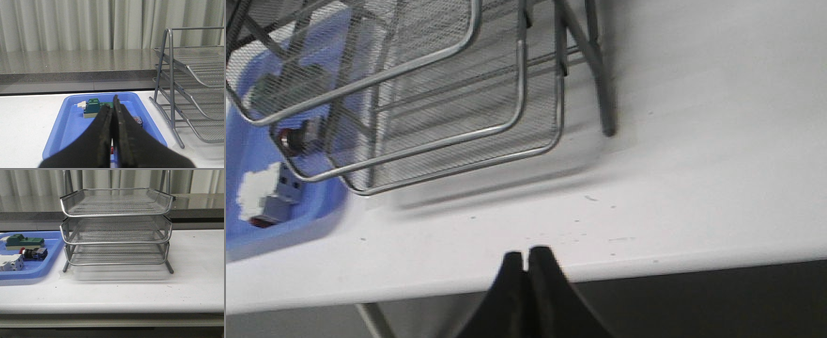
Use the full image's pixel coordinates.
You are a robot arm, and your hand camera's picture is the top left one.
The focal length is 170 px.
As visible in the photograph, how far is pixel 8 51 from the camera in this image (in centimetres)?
122.3

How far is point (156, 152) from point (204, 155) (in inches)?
15.79

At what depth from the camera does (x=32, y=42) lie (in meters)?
1.23

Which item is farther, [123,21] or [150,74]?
[123,21]

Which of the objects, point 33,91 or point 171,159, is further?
point 33,91

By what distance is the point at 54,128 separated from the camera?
0.44 m

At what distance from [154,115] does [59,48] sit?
938 millimetres

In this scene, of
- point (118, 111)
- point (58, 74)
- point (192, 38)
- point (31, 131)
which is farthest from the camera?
point (192, 38)

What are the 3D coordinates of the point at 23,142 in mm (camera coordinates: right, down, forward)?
(-225, 168, 439)

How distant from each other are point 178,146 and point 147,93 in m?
0.32

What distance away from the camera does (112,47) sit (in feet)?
4.13

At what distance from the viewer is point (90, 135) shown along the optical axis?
0.08 metres

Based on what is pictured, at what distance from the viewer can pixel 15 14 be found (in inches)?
46.57

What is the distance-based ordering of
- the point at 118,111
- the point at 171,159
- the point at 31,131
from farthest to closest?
the point at 31,131 → the point at 118,111 → the point at 171,159

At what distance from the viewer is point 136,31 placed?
46.98 inches

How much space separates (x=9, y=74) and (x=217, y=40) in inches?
57.54

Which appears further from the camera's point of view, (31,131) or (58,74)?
(58,74)

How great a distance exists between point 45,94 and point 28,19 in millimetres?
692

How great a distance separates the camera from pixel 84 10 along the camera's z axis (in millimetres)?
1149

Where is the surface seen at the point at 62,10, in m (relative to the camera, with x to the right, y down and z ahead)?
(-0.331, -0.436, 1.155)

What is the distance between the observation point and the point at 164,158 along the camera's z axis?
6.1cm

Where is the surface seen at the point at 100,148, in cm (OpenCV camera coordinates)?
(-0.4, 2.8, 6.8)

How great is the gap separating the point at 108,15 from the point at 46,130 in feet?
2.95
